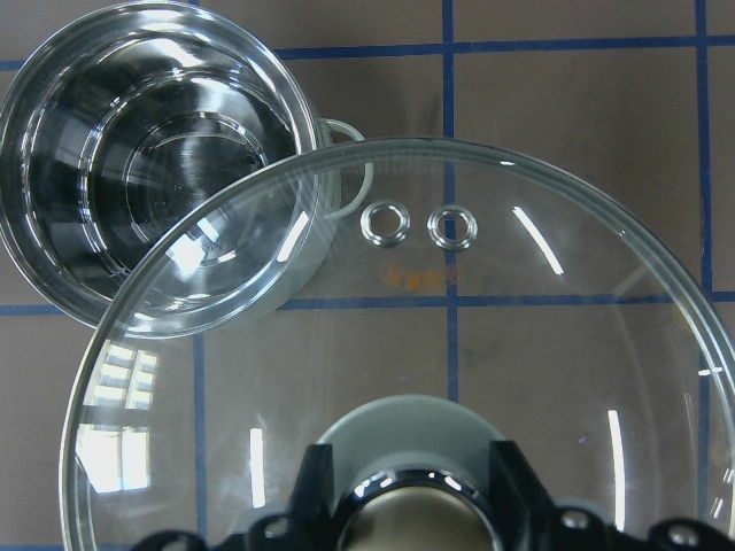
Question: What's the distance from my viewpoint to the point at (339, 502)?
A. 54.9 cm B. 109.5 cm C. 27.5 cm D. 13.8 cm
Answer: D.

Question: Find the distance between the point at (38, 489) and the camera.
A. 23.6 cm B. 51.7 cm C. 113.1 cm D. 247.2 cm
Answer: B.

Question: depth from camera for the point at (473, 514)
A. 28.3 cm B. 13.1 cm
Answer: B.

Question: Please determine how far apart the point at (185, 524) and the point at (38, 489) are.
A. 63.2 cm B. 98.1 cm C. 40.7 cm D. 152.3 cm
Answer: C.

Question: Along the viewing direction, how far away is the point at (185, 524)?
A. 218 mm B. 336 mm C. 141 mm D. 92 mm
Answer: A.

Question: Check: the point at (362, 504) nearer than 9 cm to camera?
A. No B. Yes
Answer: A.

